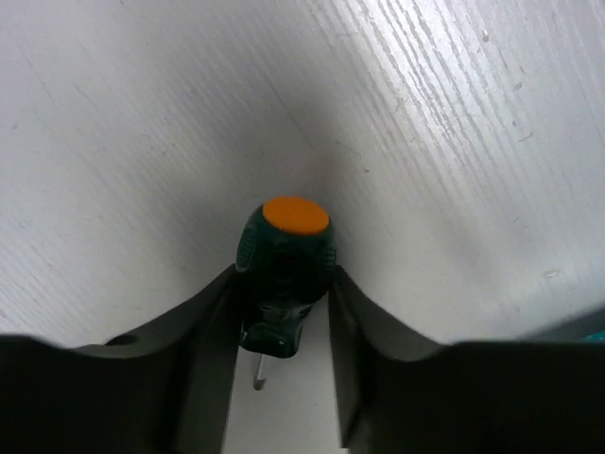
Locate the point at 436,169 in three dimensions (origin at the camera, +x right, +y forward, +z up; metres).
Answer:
(0.047, 0.129, 0.022)

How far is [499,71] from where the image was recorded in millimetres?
115

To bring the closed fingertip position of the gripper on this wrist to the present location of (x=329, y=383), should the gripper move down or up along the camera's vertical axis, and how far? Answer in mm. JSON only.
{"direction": "down", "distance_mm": 54}

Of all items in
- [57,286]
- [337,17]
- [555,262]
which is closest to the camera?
[337,17]

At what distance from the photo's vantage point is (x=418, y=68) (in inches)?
4.57

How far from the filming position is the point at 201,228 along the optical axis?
0.478 ft

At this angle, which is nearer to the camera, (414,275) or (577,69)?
(577,69)

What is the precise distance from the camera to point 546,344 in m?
0.03

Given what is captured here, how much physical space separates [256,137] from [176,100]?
3.0cm

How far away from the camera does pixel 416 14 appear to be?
0.11 m

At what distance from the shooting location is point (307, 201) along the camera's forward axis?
0.13m

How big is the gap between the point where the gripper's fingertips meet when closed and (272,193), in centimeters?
3.4

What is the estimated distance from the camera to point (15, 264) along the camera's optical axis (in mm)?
161

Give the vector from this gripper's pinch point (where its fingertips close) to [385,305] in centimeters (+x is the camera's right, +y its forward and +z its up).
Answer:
(4.0, 0.4, -1.3)

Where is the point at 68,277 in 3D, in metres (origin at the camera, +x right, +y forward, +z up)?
(-0.103, 0.161, -0.020)

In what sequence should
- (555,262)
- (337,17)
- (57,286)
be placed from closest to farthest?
(337,17) → (555,262) → (57,286)

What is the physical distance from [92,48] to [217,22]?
0.04 metres

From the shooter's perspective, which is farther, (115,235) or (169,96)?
(115,235)

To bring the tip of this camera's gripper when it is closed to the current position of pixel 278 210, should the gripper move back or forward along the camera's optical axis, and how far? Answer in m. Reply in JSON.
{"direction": "back", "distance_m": 0.027}

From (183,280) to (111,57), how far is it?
0.09 metres

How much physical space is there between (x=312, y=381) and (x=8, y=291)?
0.14m

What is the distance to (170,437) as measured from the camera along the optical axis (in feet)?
0.23

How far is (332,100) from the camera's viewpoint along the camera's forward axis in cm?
12.2

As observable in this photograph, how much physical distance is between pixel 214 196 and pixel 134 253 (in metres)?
0.04

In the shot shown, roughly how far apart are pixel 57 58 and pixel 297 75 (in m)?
0.08

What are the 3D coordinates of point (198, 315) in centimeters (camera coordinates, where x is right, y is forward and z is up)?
(-2.6, 9.3, -2.1)
